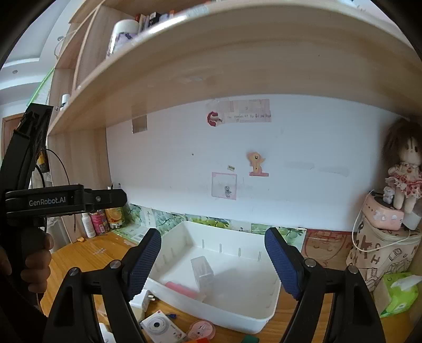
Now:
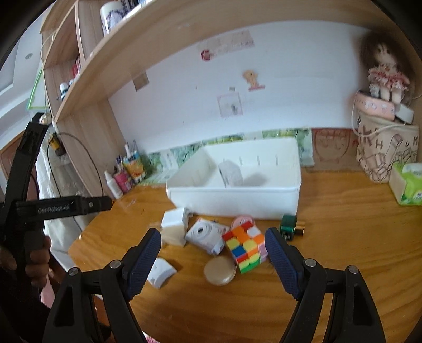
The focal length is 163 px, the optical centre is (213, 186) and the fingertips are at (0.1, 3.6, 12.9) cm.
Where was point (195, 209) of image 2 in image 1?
[157, 295]
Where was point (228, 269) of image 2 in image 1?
out of view
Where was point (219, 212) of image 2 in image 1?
[181, 308]
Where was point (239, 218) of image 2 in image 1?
[199, 323]
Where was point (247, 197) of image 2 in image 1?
[211, 312]
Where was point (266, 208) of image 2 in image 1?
[229, 323]
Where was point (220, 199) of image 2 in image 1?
[183, 299]
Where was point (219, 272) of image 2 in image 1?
out of view
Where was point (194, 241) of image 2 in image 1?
[149, 334]
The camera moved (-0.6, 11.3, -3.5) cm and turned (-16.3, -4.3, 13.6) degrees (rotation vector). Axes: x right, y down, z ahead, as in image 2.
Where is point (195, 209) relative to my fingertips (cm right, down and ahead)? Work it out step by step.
Match in image 1: (157, 295)
Lens distortion: too large to triangulate
Estimated depth ≈ 37.6 cm
Right of the camera = (x - centre x) · depth / focal length = (195 - 213) · 37.6 / 163 = -4.2 cm
Down from the camera = (y - centre y) · depth / focal length = (209 - 186) · 37.6 / 163 = 5.3 cm
Offset = (right, down, depth) - fingertips = (-4.2, 5.3, 37.6) - (0.1, 3.6, 12.9) = (-4.3, 1.7, 24.7) cm
Would the fingertips close on that exact spot? no
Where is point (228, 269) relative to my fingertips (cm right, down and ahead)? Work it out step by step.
Match in image 1: out of view, so can't triangulate
Estimated depth ≈ 23.2 cm
Right of the camera ≈ 2.3 cm
Down from the camera ≈ 13.1 cm
Offset = (right, down, depth) - fingertips = (2.3, 13.1, 23.2) - (0.1, 3.6, 12.9) = (2.2, 9.5, 10.3) cm
Would the fingertips close on that exact spot? no
